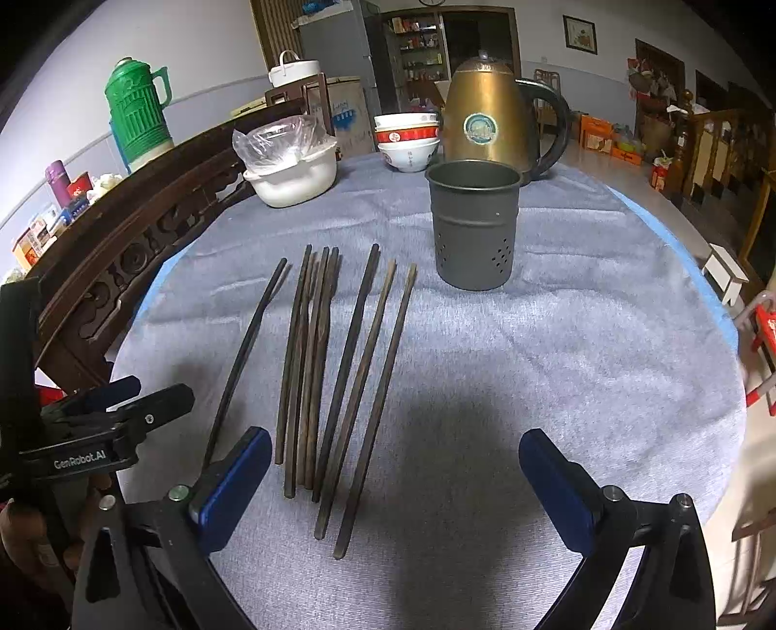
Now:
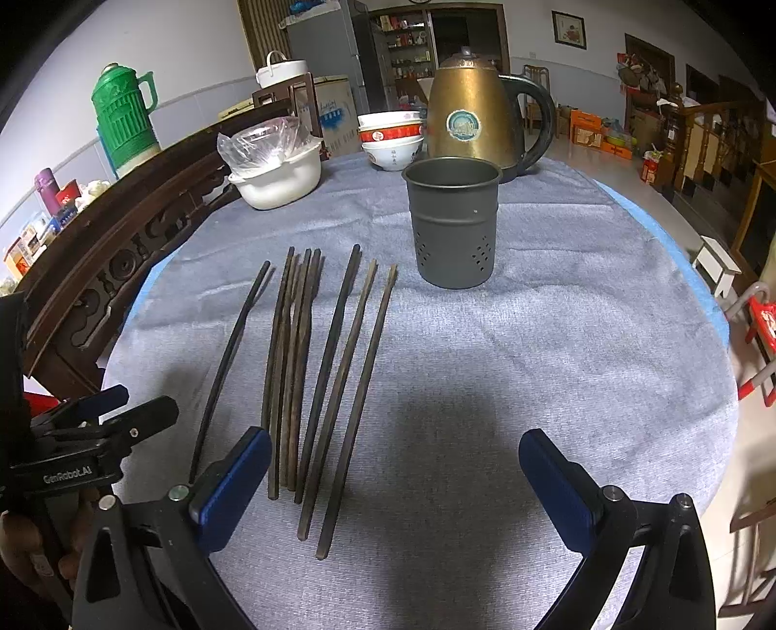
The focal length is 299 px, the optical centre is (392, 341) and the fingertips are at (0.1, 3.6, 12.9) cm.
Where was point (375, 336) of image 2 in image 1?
[396, 335]
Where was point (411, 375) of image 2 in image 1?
[431, 375]
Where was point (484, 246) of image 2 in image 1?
[504, 249]
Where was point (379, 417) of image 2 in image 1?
[399, 417]
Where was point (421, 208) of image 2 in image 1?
[443, 209]
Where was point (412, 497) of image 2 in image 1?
[430, 497]
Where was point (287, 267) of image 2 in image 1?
[304, 265]
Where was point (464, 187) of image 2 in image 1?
[486, 190]
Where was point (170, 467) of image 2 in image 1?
[180, 463]
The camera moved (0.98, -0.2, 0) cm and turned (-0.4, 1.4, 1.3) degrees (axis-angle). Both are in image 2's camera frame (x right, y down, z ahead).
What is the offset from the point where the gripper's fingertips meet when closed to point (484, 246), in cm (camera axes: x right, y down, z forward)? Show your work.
In image 1: (504, 249)
Lens distortion: too large to triangulate
Depth by eye ≈ 23.0 cm
Right of the camera ≈ 7.6 cm
Down from the camera ≈ -7.8 cm
Offset = (right, down, depth) - fingertips = (7.6, -7.8, 23.0) - (0.1, 3.6, 12.9) = (7.5, -11.4, 10.1) cm
If I closed now, would that point be between the fingertips? no
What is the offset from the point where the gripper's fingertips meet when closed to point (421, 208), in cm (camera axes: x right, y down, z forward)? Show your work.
In image 1: (443, 209)
Lens distortion: too large to triangulate
Depth by eye ≈ 21.3 cm
Right of the camera ≈ 2.3 cm
Down from the camera ≈ -10.2 cm
Offset = (right, down, depth) - fingertips = (2.3, -10.2, 21.3) - (0.1, 3.6, 12.9) = (2.2, -13.8, 8.4) cm
If I closed now, would that point be between the fingertips? no
